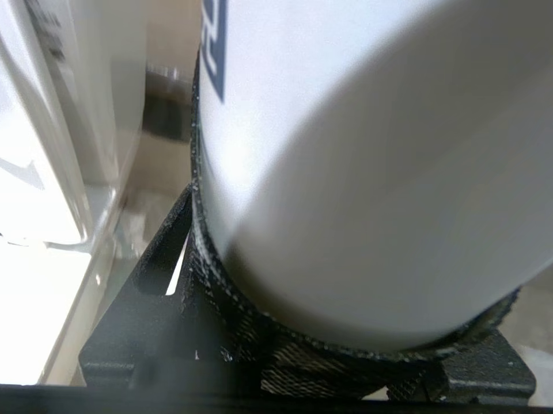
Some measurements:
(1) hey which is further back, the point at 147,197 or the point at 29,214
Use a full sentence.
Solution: Of the point at 147,197 and the point at 29,214, the one farther from the camera is the point at 147,197.
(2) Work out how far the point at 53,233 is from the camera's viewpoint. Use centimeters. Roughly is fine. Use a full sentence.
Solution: The range from the camera to the point at 53,233 is 37 cm.
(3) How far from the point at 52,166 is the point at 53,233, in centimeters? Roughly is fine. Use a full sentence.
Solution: distance from the point at 53,233 to the point at 52,166 is roughly 12 cm
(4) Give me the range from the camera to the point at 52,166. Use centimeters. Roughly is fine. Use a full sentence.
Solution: The range from the camera to the point at 52,166 is 28 cm.
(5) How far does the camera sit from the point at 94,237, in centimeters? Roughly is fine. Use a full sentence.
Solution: The scene depth at the point at 94,237 is 43 cm.
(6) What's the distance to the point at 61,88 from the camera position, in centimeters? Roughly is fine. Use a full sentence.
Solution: Along the camera's viewing axis, the point at 61,88 is 26 cm out.
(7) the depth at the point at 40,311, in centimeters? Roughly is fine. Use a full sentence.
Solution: From the lens, the point at 40,311 is about 38 cm away.
